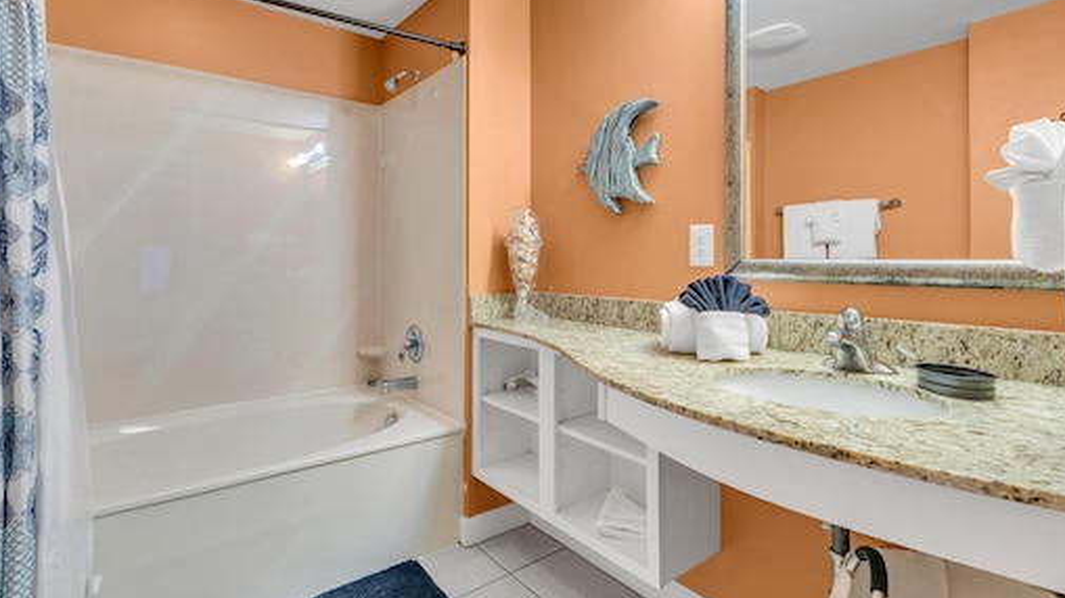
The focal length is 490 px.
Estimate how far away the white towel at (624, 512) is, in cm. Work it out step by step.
Opposite edges: (617, 488), (617, 540)
True size ~ 15.6 cm
Size in pixels = 540 - 488 = 52 px
Depth = focal length * true size / size in pixels = 490 * 15.6 / 52 = 147.0 cm
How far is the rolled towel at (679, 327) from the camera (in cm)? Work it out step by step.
Opposite edges: (676, 300), (676, 354)
True size ~ 14.5 cm
Size in pixels = 354 - 300 = 54 px
Depth = focal length * true size / size in pixels = 490 * 14.5 / 54 = 131.6 cm
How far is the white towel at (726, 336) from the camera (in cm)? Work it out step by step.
Opposite edges: (695, 336), (750, 336)
True size ~ 13.6 cm
Size in pixels = 750 - 695 = 55 px
Depth = focal length * true size / size in pixels = 490 * 13.6 / 55 = 121.2 cm
